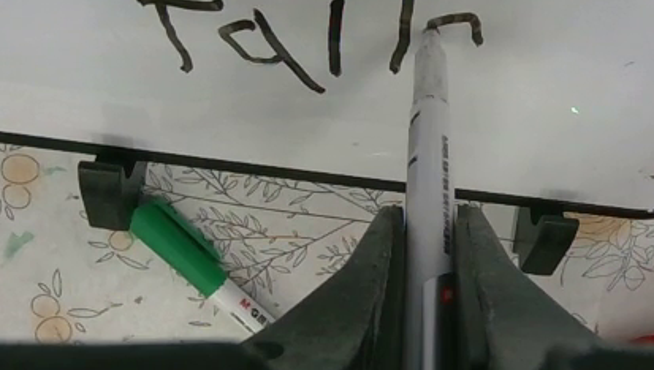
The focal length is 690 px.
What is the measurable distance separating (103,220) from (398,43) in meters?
0.122

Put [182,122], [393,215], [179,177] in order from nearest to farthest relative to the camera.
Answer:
[393,215] < [182,122] < [179,177]

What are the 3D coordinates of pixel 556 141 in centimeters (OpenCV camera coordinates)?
(7.3, -1.4, 20.8)

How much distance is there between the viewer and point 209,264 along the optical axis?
25.8 centimetres

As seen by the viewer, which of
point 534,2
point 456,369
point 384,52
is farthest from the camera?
point 384,52

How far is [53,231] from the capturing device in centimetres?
26.6

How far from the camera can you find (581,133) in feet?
0.665

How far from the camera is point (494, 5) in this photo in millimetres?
165

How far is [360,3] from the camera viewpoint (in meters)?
0.171

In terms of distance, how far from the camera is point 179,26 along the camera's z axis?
186 millimetres

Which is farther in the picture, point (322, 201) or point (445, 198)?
point (322, 201)

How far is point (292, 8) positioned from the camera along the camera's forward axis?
175 mm

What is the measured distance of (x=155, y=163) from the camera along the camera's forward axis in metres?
0.262

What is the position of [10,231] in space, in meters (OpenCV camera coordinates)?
(-0.112, 0.016, 0.267)

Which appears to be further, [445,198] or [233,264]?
[233,264]

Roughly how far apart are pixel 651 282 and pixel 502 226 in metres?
0.067

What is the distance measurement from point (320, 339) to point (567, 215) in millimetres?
198

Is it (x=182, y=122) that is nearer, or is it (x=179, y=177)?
(x=182, y=122)

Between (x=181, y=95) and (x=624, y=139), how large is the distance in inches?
5.37

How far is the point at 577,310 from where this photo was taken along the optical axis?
0.876 feet

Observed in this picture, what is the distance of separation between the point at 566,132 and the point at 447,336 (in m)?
0.119

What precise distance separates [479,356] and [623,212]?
192 millimetres

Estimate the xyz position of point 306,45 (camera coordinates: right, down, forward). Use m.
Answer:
(-0.005, -0.038, 0.186)
